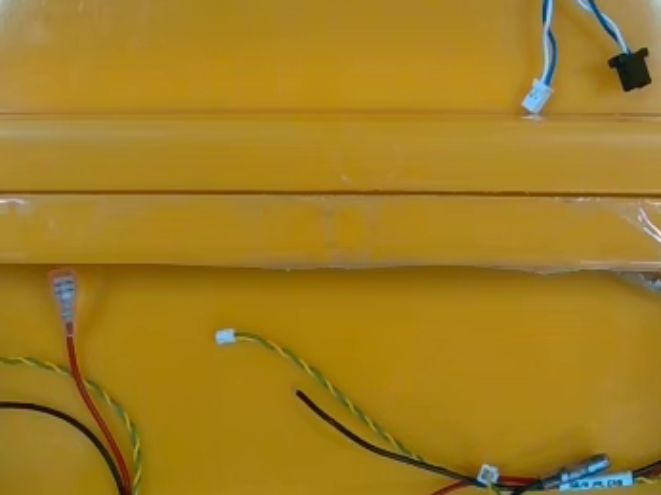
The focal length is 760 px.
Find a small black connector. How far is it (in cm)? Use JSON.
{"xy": [631, 71], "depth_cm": 20.8}
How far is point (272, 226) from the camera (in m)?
0.16
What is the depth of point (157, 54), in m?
0.21
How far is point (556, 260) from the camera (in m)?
0.17
